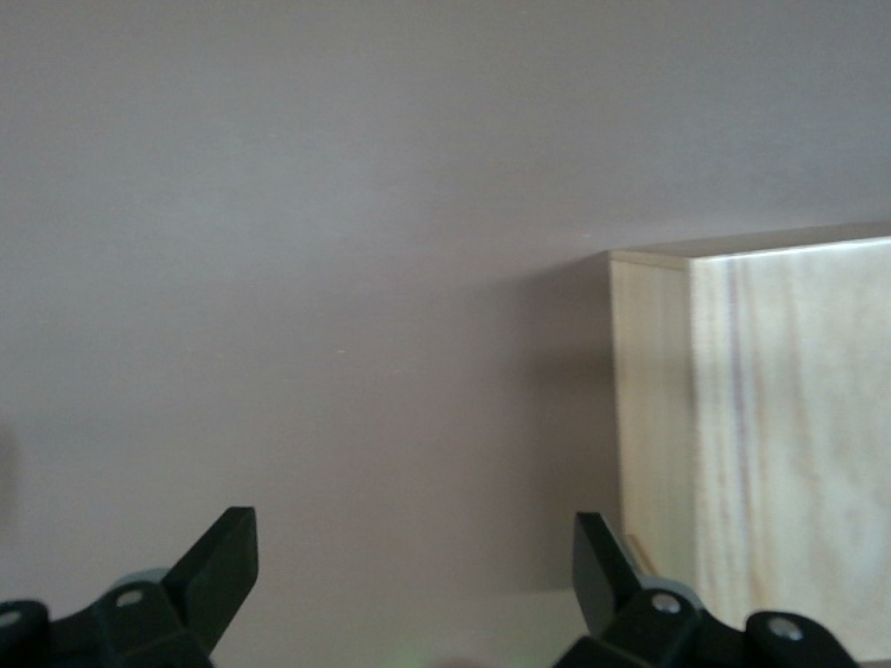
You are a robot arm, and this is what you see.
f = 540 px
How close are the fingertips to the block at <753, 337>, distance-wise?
Approximately 32.5 centimetres.
